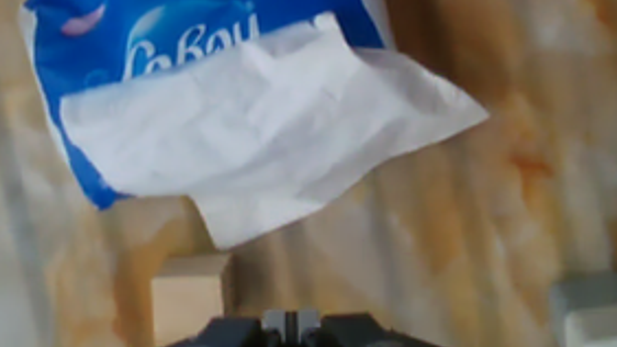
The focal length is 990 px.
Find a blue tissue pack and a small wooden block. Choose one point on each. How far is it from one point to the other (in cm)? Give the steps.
Blue tissue pack: pixel (135, 18), depth ≈ 39.0 cm
Small wooden block: pixel (194, 293), depth ≈ 41.9 cm
Difference across the image ≈ 11.7 cm
Depth difference = 41.9 - 39.0 = 2.9 cm
Distance = sqrt(difference across the image^2 + depth difference^2) = sqrt(11.7^2 + 2.9^2) = 12.1 cm
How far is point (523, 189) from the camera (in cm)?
43.9
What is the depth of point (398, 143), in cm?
41.8
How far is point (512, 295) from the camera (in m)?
0.44
